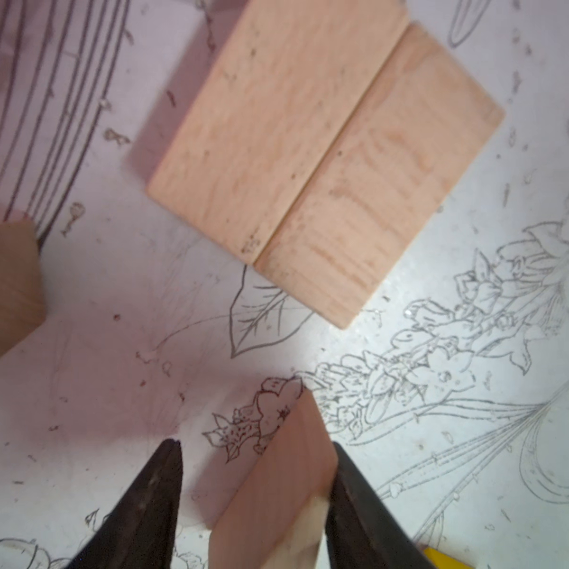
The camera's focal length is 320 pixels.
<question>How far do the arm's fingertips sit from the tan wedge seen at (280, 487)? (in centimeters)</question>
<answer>Roughly 1.0 centimeters.</answer>
